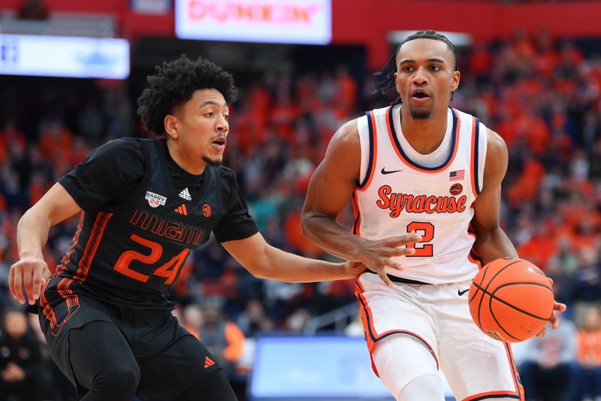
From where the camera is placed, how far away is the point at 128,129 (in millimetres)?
18375

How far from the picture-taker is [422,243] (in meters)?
4.54

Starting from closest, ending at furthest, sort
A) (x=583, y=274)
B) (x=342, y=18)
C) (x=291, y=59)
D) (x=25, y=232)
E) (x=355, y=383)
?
(x=25, y=232)
(x=355, y=383)
(x=583, y=274)
(x=342, y=18)
(x=291, y=59)

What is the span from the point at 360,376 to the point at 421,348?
548 centimetres

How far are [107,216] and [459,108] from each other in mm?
14465

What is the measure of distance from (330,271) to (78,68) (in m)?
10.8

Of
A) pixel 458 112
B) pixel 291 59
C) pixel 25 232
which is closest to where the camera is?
pixel 25 232

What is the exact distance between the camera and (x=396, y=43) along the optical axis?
21.6 metres

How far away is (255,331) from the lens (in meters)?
12.1

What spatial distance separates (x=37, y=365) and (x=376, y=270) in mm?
6424

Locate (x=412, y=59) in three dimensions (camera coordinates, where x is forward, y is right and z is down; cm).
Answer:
(442, 56, -70)

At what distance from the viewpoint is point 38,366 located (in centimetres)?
957

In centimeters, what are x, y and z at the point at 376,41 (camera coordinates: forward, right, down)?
(1925, 166, -348)

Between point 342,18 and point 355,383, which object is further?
point 342,18

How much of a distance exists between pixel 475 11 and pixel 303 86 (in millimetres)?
4696

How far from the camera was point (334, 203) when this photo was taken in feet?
15.2

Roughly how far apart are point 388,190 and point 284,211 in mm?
10274

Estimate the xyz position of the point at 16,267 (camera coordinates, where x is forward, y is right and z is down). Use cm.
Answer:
(377, -121, 29)

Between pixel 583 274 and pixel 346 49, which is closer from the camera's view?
pixel 583 274

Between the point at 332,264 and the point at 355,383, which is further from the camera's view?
the point at 355,383

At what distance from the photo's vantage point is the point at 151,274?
4.46 metres

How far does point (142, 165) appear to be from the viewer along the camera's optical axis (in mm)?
4449

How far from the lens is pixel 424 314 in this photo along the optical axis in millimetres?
4422
